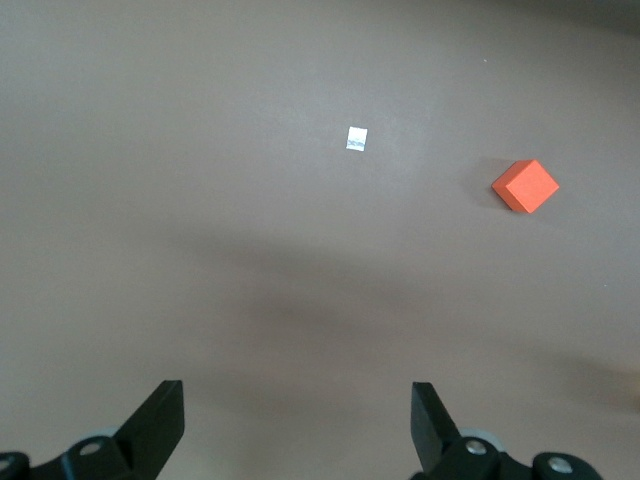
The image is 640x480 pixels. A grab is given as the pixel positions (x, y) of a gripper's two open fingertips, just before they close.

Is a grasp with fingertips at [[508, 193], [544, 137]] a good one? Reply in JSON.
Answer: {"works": false, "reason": "finger_hits_object"}

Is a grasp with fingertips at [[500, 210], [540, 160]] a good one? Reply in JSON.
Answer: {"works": true}

